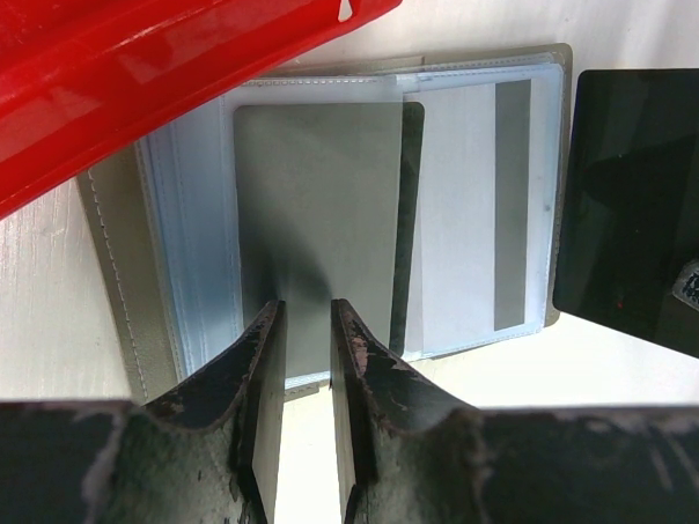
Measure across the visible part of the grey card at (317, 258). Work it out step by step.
Actual size ≈ 8.2 cm
Edges: (317, 104), (317, 373)
Size in pixels = 373 - 104 = 269 px
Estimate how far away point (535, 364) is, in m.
0.217
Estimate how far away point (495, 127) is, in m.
0.156
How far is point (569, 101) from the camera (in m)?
0.166
